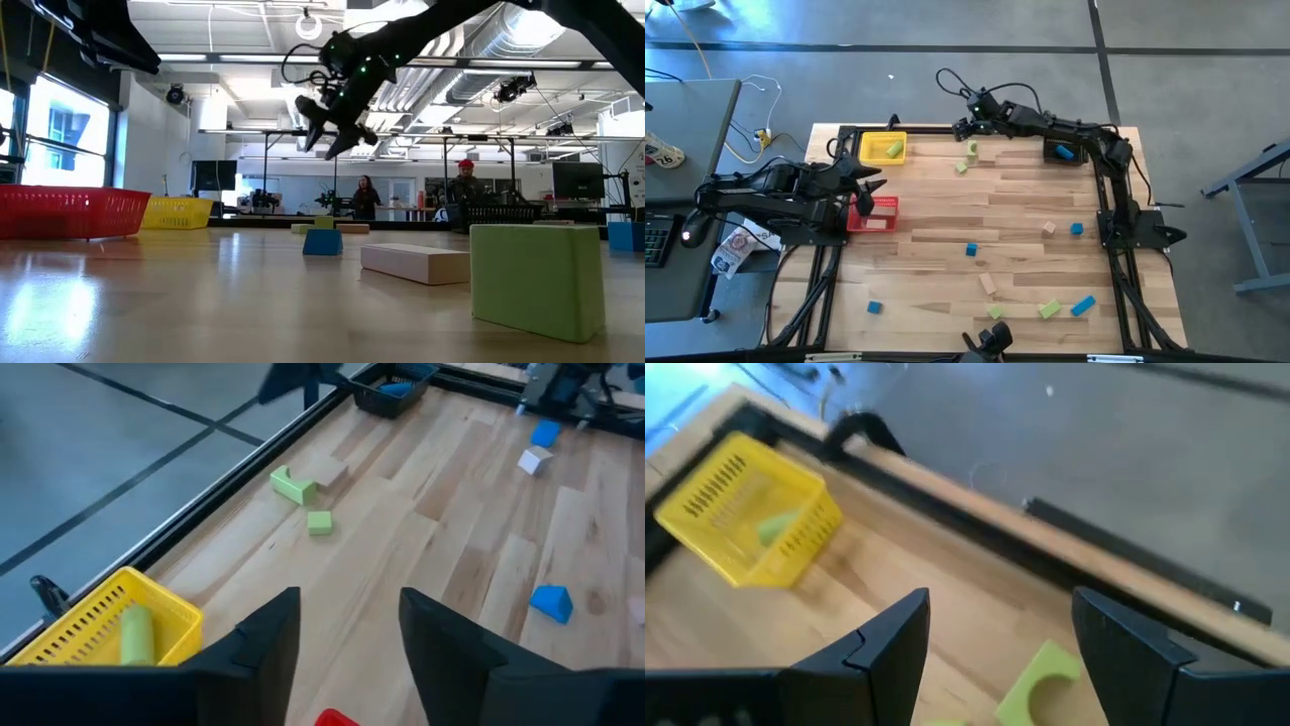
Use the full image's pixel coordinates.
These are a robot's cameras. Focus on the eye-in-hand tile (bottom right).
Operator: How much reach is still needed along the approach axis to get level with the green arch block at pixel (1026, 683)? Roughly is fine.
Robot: 7 centimeters
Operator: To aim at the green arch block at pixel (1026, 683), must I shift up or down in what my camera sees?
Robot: Down
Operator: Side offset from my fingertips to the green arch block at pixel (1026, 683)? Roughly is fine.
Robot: Right by 2 centimeters
